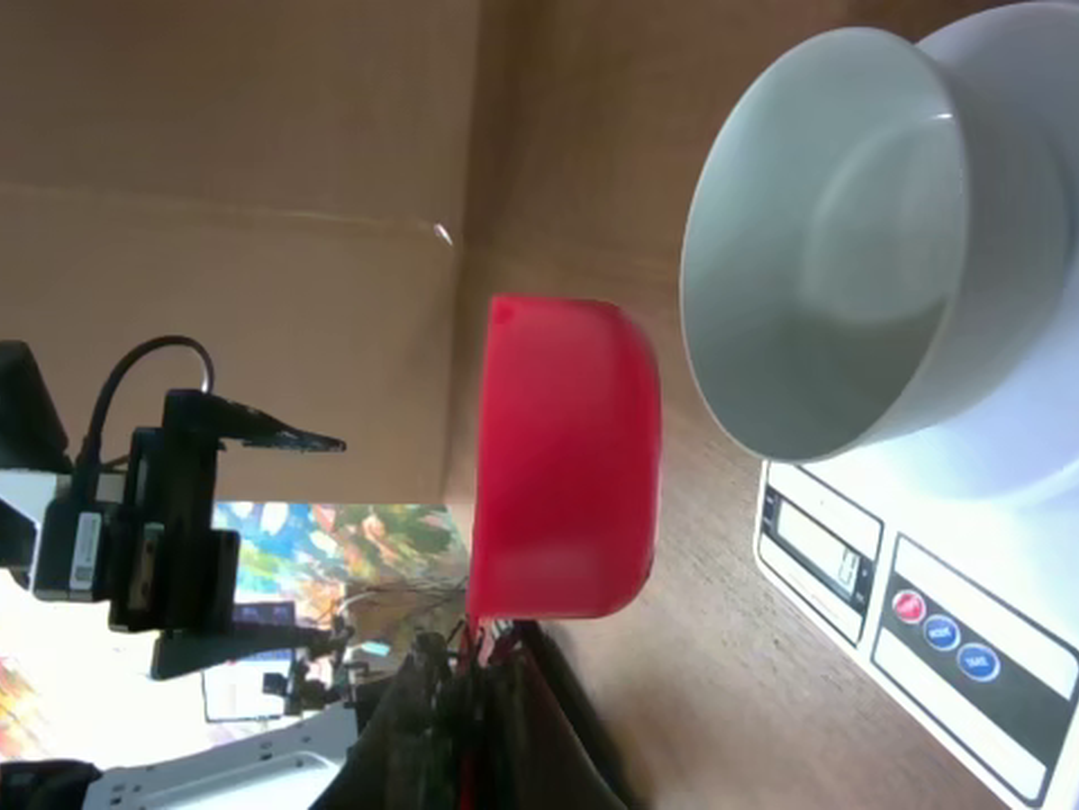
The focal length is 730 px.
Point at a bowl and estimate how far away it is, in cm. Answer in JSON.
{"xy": [875, 244], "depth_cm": 23.5}
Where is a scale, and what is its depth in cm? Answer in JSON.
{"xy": [985, 547], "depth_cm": 21.7}
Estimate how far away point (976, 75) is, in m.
0.199
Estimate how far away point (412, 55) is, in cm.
92.1
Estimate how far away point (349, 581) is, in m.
2.709
